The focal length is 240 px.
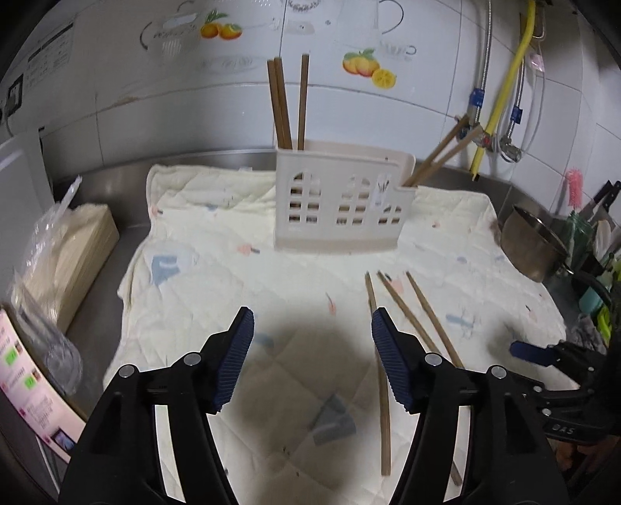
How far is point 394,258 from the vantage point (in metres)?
0.348

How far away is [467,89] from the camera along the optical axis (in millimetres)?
331

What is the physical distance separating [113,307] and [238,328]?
0.265 metres

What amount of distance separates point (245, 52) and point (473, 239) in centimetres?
54.5

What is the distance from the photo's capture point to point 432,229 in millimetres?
429

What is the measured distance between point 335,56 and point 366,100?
0.308 feet

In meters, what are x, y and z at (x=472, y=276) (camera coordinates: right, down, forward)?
(0.264, 0.042, 0.331)

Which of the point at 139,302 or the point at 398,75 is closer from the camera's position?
the point at 139,302

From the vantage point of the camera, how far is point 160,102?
10.56 inches

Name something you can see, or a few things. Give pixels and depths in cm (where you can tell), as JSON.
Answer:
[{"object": "yellow hose", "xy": [505, 86]}, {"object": "cream utensil holder", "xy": [338, 202], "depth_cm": 29.2}, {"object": "quilted cloth", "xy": [217, 249], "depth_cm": 31.5}, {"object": "glass jar", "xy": [51, 350]}, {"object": "steel pot", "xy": [532, 245]}, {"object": "bagged box", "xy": [66, 256]}]

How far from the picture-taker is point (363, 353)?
22.2 cm

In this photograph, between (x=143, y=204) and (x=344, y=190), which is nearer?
(x=344, y=190)

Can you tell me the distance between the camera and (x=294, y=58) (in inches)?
10.87

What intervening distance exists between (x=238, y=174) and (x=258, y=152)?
0.155 ft

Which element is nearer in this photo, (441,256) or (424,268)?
(424,268)

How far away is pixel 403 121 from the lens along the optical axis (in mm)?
371

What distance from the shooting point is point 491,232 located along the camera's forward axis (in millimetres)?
462

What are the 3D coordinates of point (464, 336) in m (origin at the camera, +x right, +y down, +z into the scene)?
(0.188, 0.106, 0.239)
